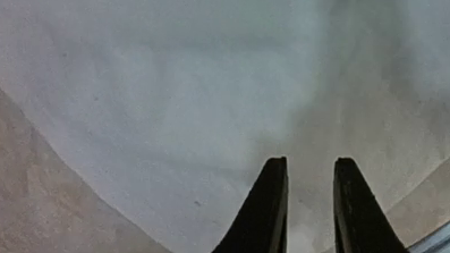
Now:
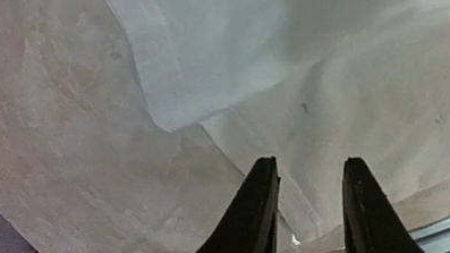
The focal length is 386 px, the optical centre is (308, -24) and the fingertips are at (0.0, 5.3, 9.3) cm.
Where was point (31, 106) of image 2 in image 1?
[40, 220]
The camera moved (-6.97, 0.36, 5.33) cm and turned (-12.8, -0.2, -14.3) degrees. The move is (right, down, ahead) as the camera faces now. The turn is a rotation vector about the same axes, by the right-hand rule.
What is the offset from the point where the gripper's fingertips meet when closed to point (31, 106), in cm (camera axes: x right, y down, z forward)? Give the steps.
Same point in image 1: (40, 220)
Lens distortion: too large to triangulate
Estimated depth ≈ 17.7 cm
Right of the camera ≈ -16.3 cm
Down from the camera ≈ 7.6 cm
From the fingertips = (right, down, depth) − fingertips = (-16.3, 7.6, 17.7) − (0.0, 5.3, 9.3) = (-16.3, 2.3, 8.4) cm
Would closing now pinch that exact spot? no
